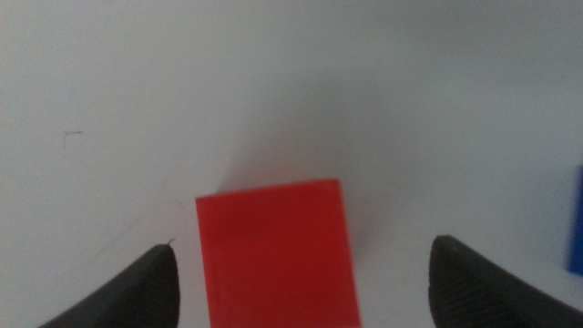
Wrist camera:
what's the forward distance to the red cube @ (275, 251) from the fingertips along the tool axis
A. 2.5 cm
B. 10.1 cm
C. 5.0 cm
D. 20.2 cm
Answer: A. 2.5 cm
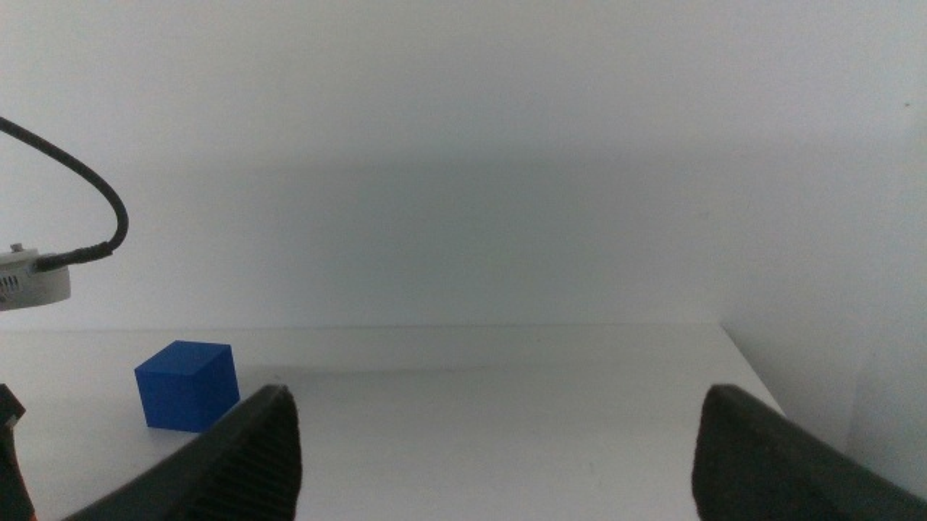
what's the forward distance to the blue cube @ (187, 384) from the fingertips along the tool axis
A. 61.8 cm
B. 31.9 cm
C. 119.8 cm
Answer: B. 31.9 cm
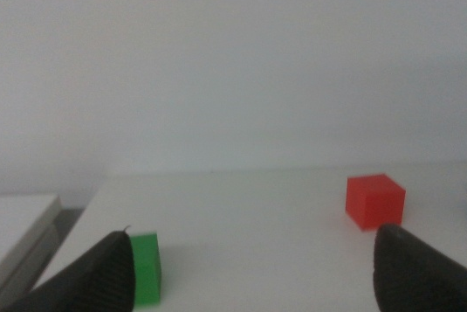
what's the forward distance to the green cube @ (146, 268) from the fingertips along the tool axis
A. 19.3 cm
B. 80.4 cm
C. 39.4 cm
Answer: A. 19.3 cm
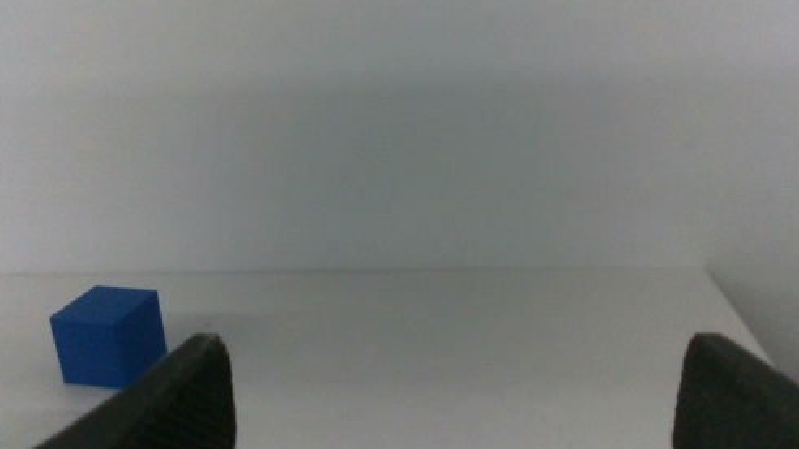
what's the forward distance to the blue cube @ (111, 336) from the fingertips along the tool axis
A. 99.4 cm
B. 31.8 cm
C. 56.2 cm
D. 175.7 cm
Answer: B. 31.8 cm
